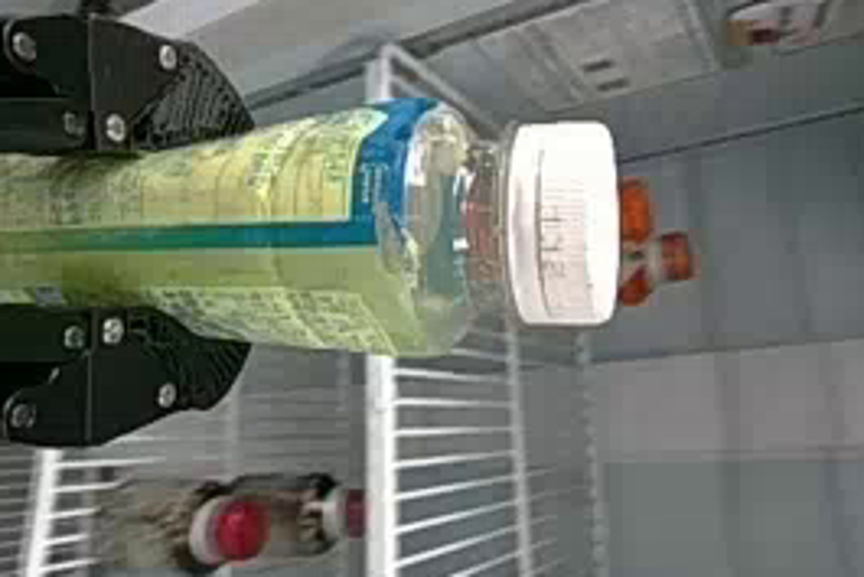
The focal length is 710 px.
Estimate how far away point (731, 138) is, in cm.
66.1
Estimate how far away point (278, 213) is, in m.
0.131
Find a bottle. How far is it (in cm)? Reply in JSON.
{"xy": [347, 229], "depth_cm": 12.7}
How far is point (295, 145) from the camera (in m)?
0.138
